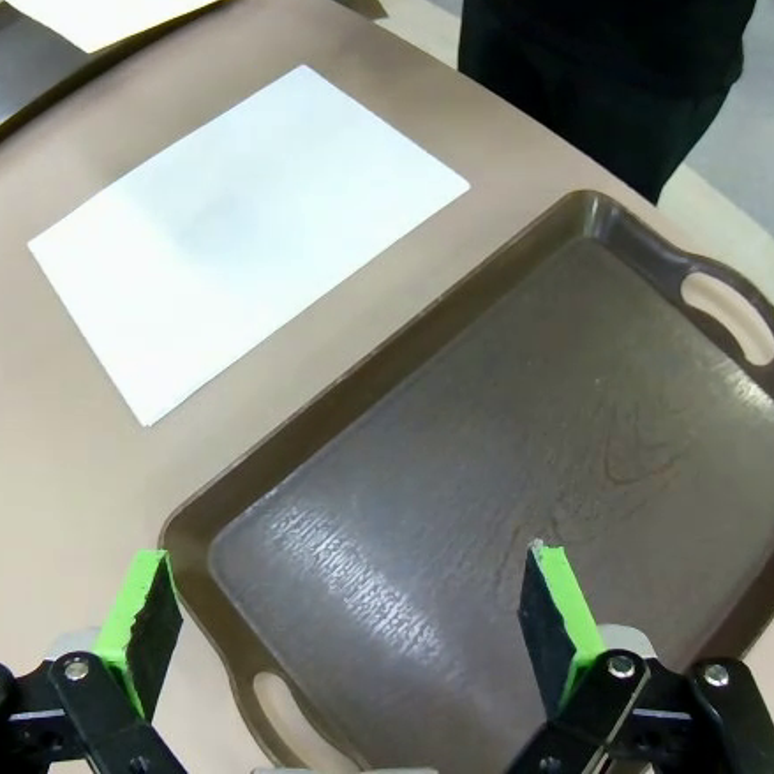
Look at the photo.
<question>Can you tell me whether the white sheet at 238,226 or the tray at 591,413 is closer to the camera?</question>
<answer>the tray</answer>
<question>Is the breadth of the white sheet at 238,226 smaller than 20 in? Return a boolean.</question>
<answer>true</answer>
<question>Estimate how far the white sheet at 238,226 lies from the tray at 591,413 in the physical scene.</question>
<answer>I'd say 29.7 cm.</answer>
